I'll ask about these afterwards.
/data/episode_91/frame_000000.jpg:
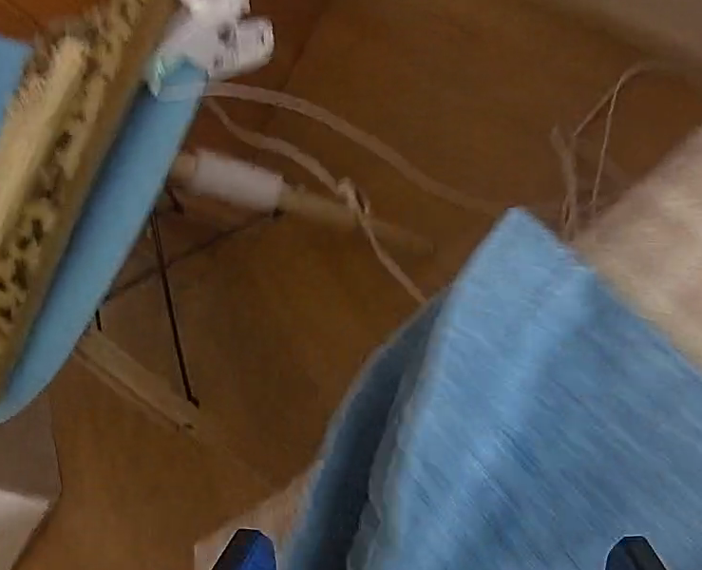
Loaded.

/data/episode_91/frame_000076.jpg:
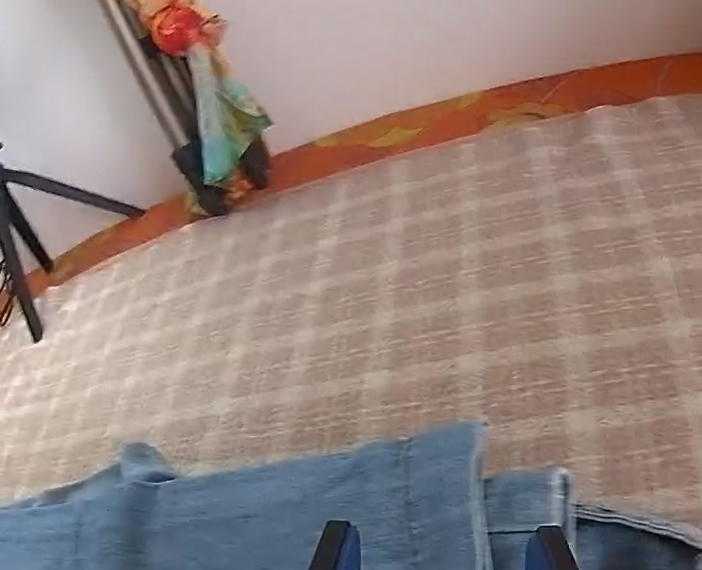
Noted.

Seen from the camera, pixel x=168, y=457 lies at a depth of 31.5 cm.
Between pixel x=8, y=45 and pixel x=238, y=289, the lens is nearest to pixel x=238, y=289.
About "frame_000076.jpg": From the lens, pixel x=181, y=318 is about 40.8 cm away.
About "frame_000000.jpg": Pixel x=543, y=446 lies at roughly 19.4 cm from the camera.
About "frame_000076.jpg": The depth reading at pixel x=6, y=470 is 39.5 cm.
